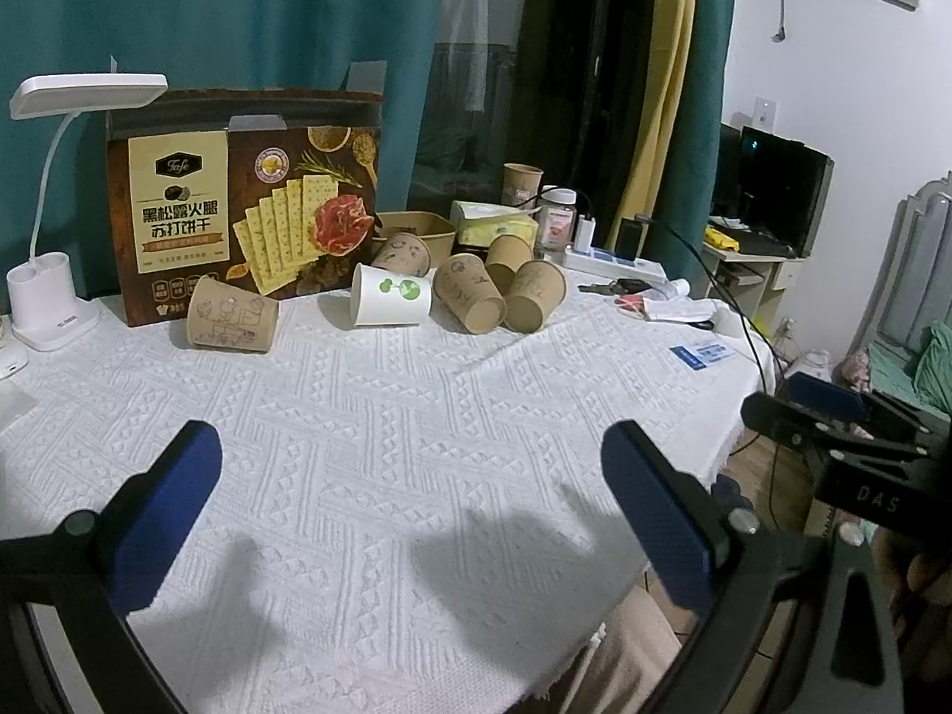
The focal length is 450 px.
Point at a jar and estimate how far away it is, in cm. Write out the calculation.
Pixel: (555, 217)
Edge pixels: (549, 250), (562, 187)
Apparent size = √((562 − 549)² + (250 − 187)²) = 64 px
Actual size ≈ 11.8 cm
Depth = focal length × actual size / apparent size = 450 × 11.8 / 64 = 83.0 cm
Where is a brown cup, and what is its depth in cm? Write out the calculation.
Pixel: (461, 284)
Edge pixels: (445, 262), (499, 324)
Apparent size = √((499 − 445)² + (324 − 262)²) = 82 px
Actual size ≈ 9.9 cm
Depth = focal length × actual size / apparent size = 450 × 9.9 / 82 = 54.3 cm
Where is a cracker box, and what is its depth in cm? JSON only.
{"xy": [252, 190], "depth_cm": 47.3}
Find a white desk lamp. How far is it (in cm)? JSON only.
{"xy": [52, 317], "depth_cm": 39.8}
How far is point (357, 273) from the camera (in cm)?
49.6
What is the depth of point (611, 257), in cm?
74.0
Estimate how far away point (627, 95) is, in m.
1.07
